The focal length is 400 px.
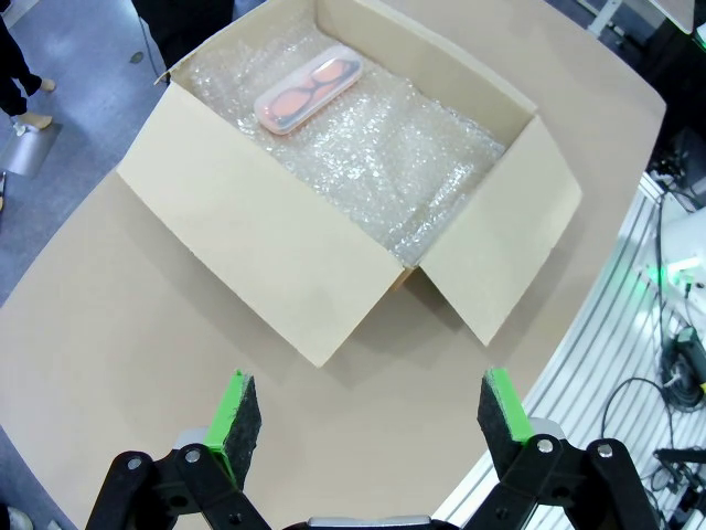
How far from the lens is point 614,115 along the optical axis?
0.562 meters

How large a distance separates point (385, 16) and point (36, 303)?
59.4cm

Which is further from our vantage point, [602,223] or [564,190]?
[602,223]

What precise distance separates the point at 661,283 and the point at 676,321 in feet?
0.308

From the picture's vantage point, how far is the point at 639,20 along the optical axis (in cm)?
189.5

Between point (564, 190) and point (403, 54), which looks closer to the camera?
point (564, 190)

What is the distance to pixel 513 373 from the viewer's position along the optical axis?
0.441 meters

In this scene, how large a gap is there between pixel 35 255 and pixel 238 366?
1522mm

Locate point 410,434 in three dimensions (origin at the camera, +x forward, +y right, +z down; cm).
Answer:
(41.6, 6.4, 18.1)

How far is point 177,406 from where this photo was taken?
1.325ft

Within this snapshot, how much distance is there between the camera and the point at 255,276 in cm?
38.4

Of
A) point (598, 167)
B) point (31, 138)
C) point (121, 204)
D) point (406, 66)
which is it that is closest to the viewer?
point (121, 204)

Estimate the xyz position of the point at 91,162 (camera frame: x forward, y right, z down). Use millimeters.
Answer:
(1423, -1128, -466)

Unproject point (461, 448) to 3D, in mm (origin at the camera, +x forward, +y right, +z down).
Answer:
(414, 124, 203)

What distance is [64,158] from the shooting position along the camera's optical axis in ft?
4.682

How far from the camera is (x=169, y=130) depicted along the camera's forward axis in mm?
401

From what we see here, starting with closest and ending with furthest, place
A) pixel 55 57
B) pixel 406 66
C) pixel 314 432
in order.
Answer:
1. pixel 314 432
2. pixel 406 66
3. pixel 55 57

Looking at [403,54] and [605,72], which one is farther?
[605,72]

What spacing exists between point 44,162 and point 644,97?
218.6 centimetres

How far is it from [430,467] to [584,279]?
0.314 m

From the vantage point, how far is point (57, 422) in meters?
0.379

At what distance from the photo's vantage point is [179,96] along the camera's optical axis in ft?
1.300

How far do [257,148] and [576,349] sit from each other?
1.898 ft
